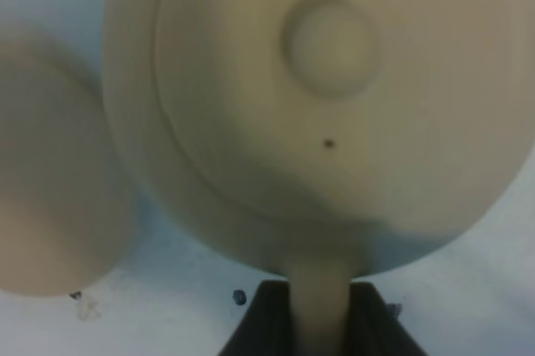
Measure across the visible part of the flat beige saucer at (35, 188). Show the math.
Real span ≈ 9.7 cm
Edges: (54, 65), (54, 293)
Span in the image = 293 - 65 = 228 px
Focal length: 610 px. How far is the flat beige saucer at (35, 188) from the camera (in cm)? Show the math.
Distance from the camera = focal length × real span / span in the image = 610 × 9.7 / 228 = 26.0 cm
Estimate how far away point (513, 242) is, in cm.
23.3
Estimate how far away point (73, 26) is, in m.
0.226
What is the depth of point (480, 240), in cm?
23.5
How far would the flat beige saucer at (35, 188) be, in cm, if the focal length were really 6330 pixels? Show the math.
Distance from the camera = focal length × real span / span in the image = 6330 × 9.7 / 228 = 269.3 cm
